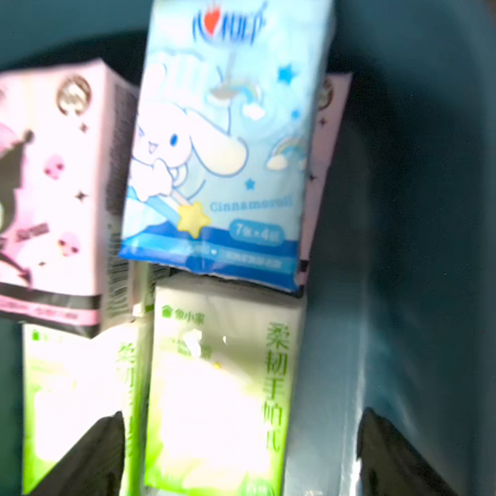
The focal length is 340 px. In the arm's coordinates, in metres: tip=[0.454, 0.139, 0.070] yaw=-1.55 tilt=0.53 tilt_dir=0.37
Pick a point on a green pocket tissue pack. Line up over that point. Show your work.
Green pocket tissue pack: at (226, 329)
Going straight down, the gripper lands at: (251, 395)
Gap right in the image ≈ -0.009 m
Gap up in the image ≈ 0.021 m
Image right, in the arm's axes = (cos(yaw), sin(yaw)) = (cos(-1.55), sin(-1.55)) = (0.021, -1.000)
Image up, in the arm's axes = (-sin(yaw), cos(yaw)) = (1.000, 0.021)
Move = gap right × image right + gap up × image up = -0.009 × (0.021, -1.000) + 0.021 × (1.000, 0.021) = (0.021, 0.009) m
Goal = tip + move = (0.454, 0.139) + (0.021, 0.009) = (0.475, 0.148) m
Distance to move = √(0.021² + 0.009²) = 0.023 m
Lined up already (within 0.02 m)? 0.023 ≥ 0.02, so no
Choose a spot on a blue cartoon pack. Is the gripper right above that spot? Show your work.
Blue cartoon pack: at (237, 44)
Going straight down, the gripper lands at: (251, 395)
Gap right in the image ≈ 0.000 m
Gap up in the image ≈ 0.098 m
Image right, in the arm's axes = (cos(yaw), sin(yaw)) = (cos(-1.55), sin(-1.55)) = (0.021, -1.000)
Image up, in the arm's axes = (-sin(yaw), cos(yaw)) = (1.000, 0.021)
Move = gap right × image right + gap up × image up = 0.000 × (0.021, -1.000) + 0.098 × (1.000, 0.021) = (0.098, 0.002) m
Goal = tip + move = (0.454, 0.139) + (0.098, 0.002) = (0.552, 0.141) m
Distance to move = √(0.098² + 0.002²) = 0.098 m
Lined up (within 0.02 m)? 0.098 ≥ 0.02, so no
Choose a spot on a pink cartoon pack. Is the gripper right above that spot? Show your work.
Pink cartoon pack: at (47, 273)
Going straight down, the gripper lands at: (251, 395)
Gap right in the image ≈ -0.057 m
Gap up in the image ≈ 0.040 m
Image right, in the arm's axes = (cos(yaw), sin(yaw)) = (cos(-1.55), sin(-1.55)) = (0.021, -1.000)
Image up, in the arm's axes = (-sin(yaw), cos(yaw)) = (1.000, 0.021)
Move = gap right × image right + gap up × image up = -0.057 × (0.021, -1.000) + 0.040 × (1.000, 0.021) = (0.039, 0.058) m
Goal = tip + move = (0.454, 0.139) + (0.039, 0.058) = (0.493, 0.197) m
Distance to move = √(0.039² + 0.058²) = 0.070 m
Lined up (within 0.02 m)? 0.070 ≥ 0.02, so no
